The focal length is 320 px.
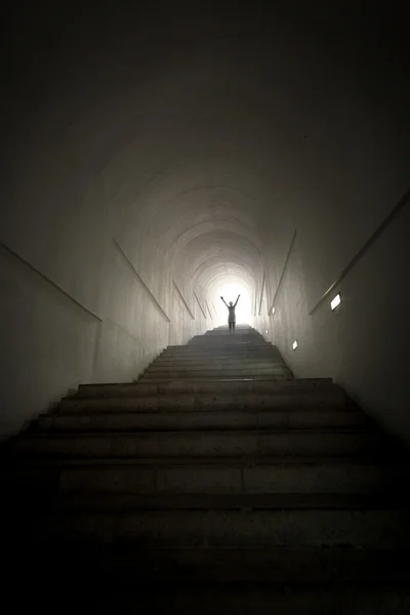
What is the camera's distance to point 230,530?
77.2 inches

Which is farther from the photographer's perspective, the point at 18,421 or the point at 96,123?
the point at 96,123

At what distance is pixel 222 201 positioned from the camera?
761cm

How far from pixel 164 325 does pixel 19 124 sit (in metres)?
6.88

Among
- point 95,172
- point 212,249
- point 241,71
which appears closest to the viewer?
point 241,71

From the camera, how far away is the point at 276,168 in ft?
16.7

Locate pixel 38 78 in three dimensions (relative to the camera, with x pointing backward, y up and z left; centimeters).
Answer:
(-288, 205, 149)

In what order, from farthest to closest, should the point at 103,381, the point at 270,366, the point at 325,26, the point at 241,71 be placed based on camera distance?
the point at 270,366, the point at 103,381, the point at 241,71, the point at 325,26

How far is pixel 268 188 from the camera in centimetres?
584

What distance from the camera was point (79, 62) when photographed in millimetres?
3057

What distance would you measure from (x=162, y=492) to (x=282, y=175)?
4.62 metres

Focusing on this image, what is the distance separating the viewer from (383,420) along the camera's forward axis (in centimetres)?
292

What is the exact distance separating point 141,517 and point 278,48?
4.27 metres

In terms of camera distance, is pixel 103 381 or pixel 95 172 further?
pixel 103 381

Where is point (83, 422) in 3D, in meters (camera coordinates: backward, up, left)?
(-3.31, -1.19, 1.25)

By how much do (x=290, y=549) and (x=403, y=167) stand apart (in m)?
2.80

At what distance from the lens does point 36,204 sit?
11.2ft

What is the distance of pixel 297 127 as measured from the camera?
3.94m

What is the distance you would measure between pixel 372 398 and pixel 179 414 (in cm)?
191

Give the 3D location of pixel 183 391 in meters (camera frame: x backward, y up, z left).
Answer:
(-4.18, -1.09, 0.27)

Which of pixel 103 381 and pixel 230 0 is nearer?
pixel 230 0

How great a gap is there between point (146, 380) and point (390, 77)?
5.61m

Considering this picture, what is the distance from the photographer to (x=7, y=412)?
3.06 m
